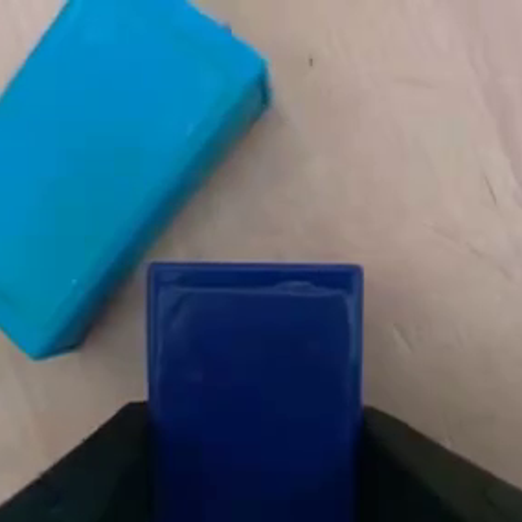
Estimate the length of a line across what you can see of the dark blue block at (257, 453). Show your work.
Real size: about 3.0 cm
Endpoints: (155, 453), (355, 453)
Size in the image = 355 - 155 = 200 px
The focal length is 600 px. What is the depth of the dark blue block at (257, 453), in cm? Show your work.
Depth = focal length * real size / size in the image = 600 * 3.0 / 200 = 9.0 cm
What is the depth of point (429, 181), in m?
0.092
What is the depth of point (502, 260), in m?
0.091
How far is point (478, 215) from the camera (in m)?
0.092
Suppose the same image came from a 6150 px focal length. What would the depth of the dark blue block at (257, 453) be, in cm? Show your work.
Depth = focal length * real size / size in the image = 6150 * 3.0 / 200 = 92.2 cm
